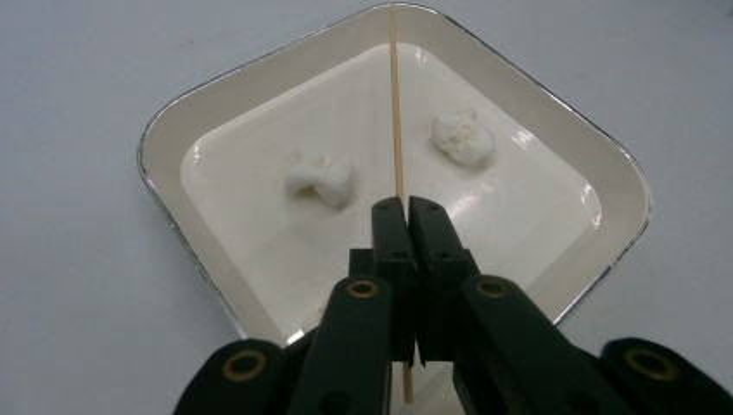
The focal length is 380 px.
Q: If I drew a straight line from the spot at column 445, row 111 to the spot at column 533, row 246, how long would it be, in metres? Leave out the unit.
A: 0.071
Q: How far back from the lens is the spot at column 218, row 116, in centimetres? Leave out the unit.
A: 15.9
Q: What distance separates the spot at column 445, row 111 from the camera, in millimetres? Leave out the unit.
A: 172
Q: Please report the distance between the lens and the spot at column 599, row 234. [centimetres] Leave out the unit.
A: 14.4
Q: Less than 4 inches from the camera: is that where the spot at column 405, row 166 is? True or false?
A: False
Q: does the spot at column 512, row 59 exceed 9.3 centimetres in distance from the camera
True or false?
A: True
